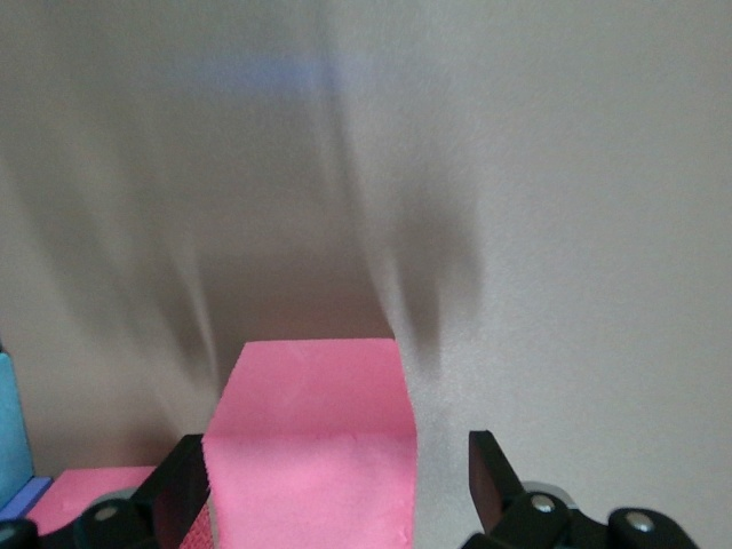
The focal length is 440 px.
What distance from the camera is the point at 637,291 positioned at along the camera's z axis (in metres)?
0.178

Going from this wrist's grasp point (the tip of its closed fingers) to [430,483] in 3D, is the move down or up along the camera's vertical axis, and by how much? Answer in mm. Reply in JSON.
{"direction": "down", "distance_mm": 35}

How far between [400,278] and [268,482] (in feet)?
0.282

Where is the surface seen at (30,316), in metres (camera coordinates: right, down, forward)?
(-0.132, 0.016, 0.171)

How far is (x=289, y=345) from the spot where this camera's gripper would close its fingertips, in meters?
0.039

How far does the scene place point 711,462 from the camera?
20.4 cm

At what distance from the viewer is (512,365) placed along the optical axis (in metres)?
0.185

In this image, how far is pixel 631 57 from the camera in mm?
153

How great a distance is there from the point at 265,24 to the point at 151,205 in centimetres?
7.5

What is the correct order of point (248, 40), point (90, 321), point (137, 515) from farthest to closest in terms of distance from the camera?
point (90, 321) > point (248, 40) > point (137, 515)

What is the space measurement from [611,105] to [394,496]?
0.150 meters

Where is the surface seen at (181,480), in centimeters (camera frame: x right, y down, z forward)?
(-5.4, 5.9, 12.7)

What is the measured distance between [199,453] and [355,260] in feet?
0.277

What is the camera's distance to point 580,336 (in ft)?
0.598

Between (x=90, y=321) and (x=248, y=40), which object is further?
(x=90, y=321)

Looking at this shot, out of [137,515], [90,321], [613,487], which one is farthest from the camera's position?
[613,487]

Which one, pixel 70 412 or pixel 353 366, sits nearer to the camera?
pixel 353 366

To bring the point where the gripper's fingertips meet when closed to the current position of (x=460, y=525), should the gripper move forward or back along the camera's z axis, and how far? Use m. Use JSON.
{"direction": "forward", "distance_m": 0.045}

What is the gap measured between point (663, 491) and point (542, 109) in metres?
0.186

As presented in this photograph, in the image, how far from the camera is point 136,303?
172 mm

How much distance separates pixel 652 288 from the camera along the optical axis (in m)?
0.178

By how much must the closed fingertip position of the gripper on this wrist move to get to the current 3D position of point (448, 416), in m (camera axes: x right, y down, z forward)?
(0.046, 0.001, 0.027)

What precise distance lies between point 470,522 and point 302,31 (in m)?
0.220

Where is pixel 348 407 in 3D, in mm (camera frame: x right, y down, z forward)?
(-6, 38, 129)

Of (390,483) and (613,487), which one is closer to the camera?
(390,483)

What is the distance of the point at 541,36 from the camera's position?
150 millimetres

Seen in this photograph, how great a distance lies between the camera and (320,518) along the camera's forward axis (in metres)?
0.122
